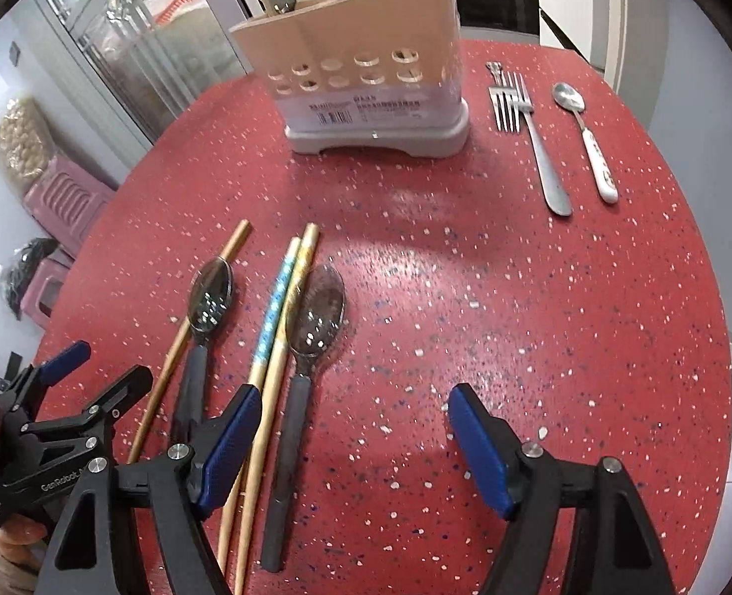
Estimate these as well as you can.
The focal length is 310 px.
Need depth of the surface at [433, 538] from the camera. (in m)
about 0.100 m
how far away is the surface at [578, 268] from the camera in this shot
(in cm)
about 14.1 cm
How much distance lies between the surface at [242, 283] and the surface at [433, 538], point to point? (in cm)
about 18.3 cm
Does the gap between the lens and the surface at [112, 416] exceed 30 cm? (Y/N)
N
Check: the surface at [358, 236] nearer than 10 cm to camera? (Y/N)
N
